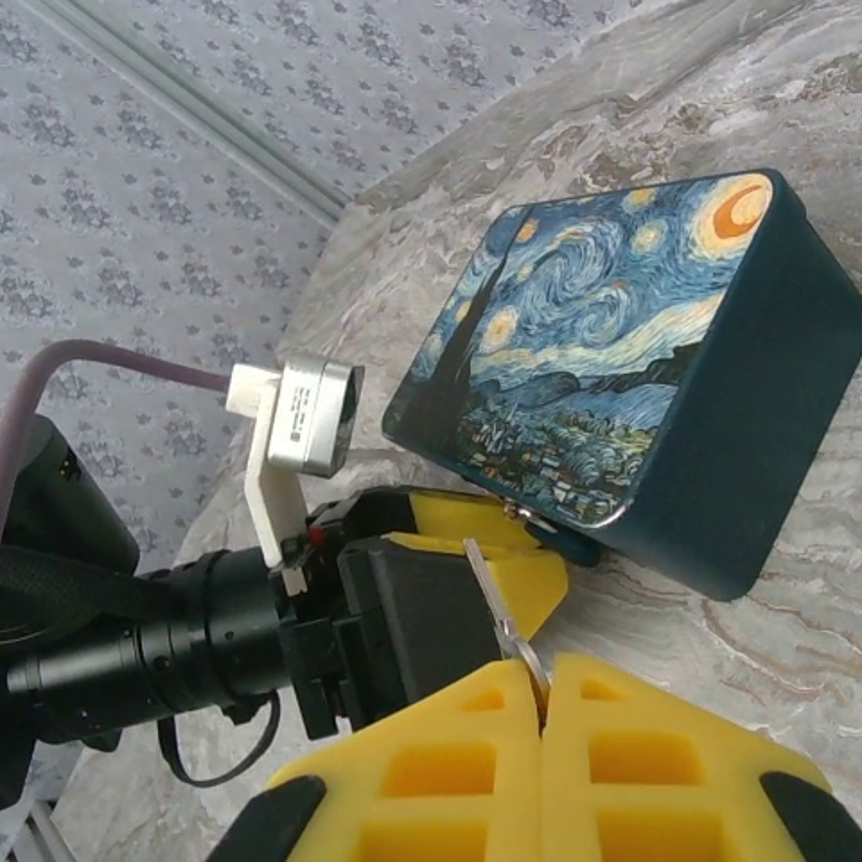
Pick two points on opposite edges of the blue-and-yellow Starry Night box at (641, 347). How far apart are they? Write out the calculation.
True size ≈ 12.4 cm
Endpoints: (557, 525), (722, 177)
Size in pixels = √((722 − 557)² + (525 − 177)²) = 385 px
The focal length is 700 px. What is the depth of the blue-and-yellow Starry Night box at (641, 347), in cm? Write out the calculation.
Depth = focal length × true size ÷ size in pixels = 700 × 12.4 ÷ 385 = 22.5 cm
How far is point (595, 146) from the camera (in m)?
0.48
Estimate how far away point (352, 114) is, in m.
0.77
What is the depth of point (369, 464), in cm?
48.9
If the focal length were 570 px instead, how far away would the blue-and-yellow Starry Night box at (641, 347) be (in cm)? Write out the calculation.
Depth = focal length × true size ÷ size in pixels = 570 × 12.4 ÷ 385 = 18.4 cm
